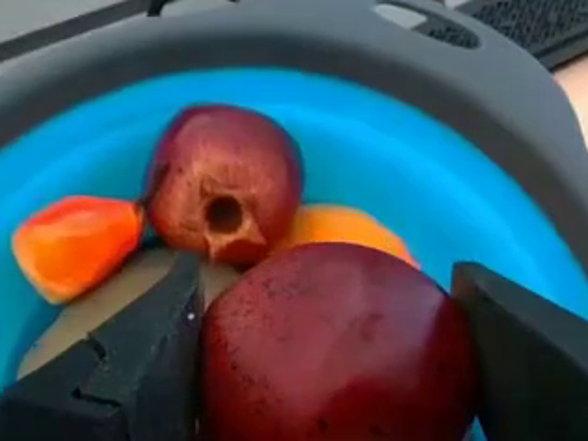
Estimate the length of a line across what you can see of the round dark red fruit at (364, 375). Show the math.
Physical span ≈ 4.0 cm
Edge pixels: (201, 375), (473, 375)
Span in pixels = 473 - 201 = 272 px
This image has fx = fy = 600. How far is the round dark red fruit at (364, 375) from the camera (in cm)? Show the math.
Depth = focal length · physical span / span in pixels = 600 · 4.0 / 272 = 8.8 cm
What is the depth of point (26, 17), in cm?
164.8
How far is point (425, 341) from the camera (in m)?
0.09
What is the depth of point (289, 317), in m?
0.09
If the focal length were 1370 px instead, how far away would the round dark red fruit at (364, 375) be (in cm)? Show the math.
Depth = focal length · physical span / span in pixels = 1370 · 4.0 / 272 = 20.1 cm
